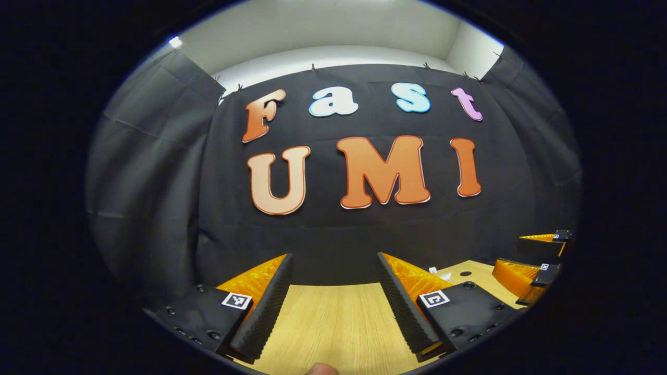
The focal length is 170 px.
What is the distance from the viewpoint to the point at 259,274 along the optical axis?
3.94 inches
